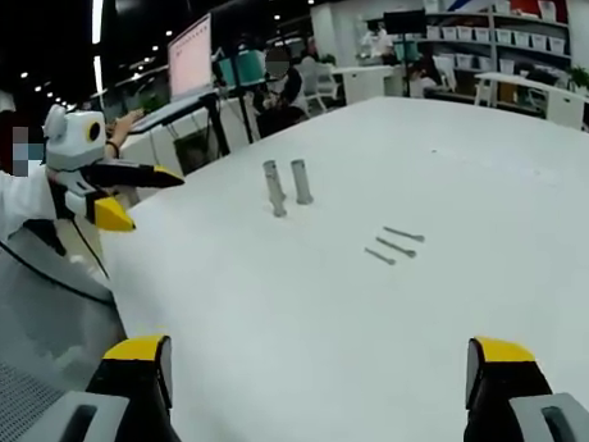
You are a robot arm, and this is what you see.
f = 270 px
**Question:** Which has the larger depth value, point (270, 354) or point (323, 219)? Reply in plain English.
**Answer:** Measured from the camera, the farther of point (270, 354) and point (323, 219) is point (323, 219).

**Question:** Kindly provide the distance between point (222, 382) and point (236, 424). Reply in plain English.
**Answer:** The segment joining point (222, 382) and point (236, 424) has a length of 0.041 m.

**Question:** Not the pixel distance, the real one: how far is point (323, 219) from point (270, 354)? Reply in plain English.
**Answer:** The straight-line distance between point (323, 219) and point (270, 354) is 0.199 m.

